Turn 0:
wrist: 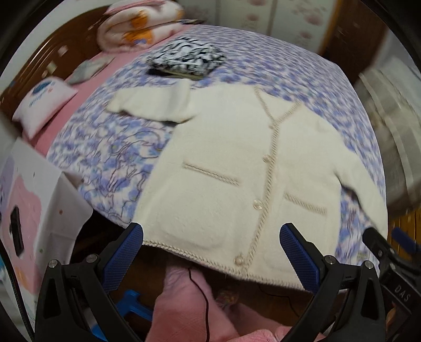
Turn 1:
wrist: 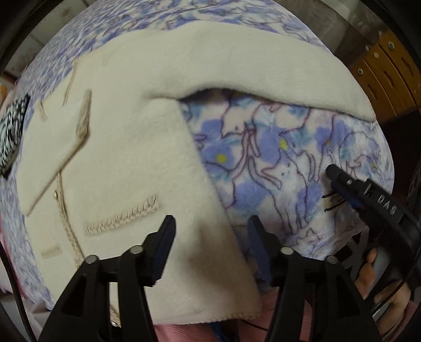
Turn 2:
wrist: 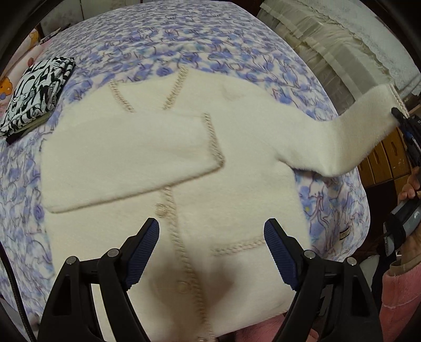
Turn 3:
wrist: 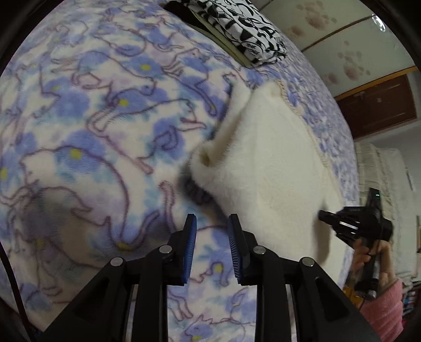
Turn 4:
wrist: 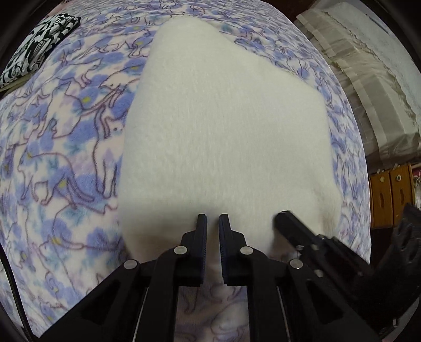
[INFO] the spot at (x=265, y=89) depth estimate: 19.6 cm
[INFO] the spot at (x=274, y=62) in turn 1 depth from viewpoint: 19.0 cm
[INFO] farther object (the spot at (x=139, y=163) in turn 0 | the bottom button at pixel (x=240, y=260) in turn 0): the spot at (x=139, y=163) in turn 0
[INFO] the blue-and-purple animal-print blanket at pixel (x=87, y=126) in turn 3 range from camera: 11.1 cm
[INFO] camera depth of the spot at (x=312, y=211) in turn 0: 35.8 cm
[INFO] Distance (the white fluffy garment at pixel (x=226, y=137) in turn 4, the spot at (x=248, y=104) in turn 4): 5.9 cm
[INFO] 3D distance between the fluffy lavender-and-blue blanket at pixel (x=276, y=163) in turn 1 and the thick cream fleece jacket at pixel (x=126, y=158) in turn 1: 20.1 cm
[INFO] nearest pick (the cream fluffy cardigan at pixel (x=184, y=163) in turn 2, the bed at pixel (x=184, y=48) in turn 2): the cream fluffy cardigan
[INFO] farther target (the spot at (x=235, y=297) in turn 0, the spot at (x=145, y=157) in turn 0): the spot at (x=235, y=297) in turn 0
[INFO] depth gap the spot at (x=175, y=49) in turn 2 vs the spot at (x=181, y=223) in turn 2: 11.3 cm
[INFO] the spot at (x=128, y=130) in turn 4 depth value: 16.3 cm
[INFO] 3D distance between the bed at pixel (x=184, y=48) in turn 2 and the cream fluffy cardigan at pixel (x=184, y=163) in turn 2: 38.5 cm
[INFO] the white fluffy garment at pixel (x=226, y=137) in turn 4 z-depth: 15.8 cm
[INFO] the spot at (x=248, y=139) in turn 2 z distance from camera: 31.9 cm
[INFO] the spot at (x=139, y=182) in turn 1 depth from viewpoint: 19.9 cm
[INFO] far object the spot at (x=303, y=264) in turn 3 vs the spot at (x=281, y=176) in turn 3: the spot at (x=281, y=176) in turn 3
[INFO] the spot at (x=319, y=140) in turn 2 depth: 33.8 cm
